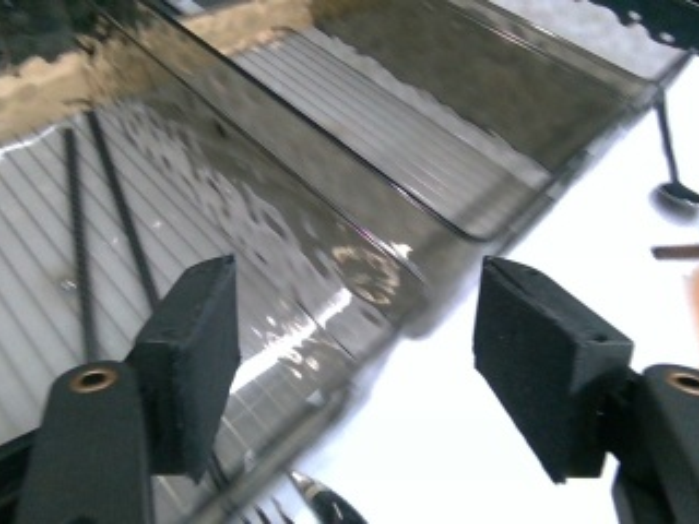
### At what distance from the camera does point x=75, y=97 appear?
About 27.8 centimeters.

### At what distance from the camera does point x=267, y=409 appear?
About 19.5 centimeters.

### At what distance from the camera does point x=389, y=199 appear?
About 18.2 centimeters.

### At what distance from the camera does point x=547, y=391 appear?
About 7.8 centimeters.

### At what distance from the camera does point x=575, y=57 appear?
About 27.9 centimeters.

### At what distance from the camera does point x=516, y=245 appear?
About 28.0 centimeters.

